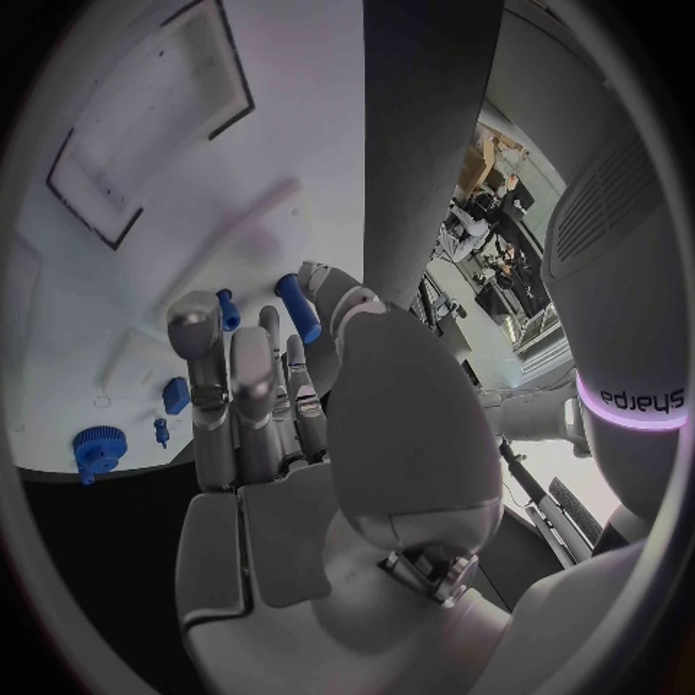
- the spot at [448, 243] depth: 2294 millimetres
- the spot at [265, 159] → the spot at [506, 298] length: 3919 millimetres
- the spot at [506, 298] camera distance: 2662 millimetres
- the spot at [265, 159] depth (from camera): 75 millimetres
